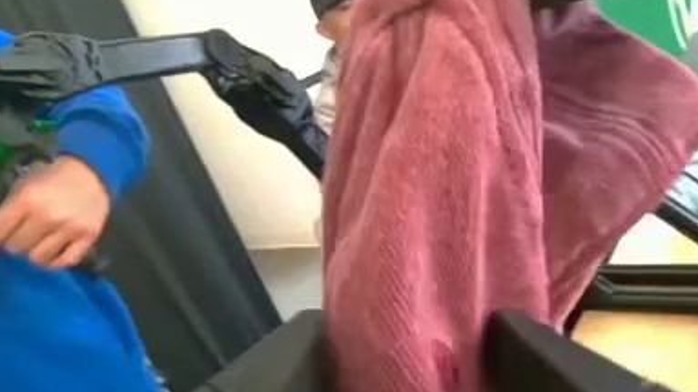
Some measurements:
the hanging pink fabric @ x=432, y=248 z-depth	0.10 m.
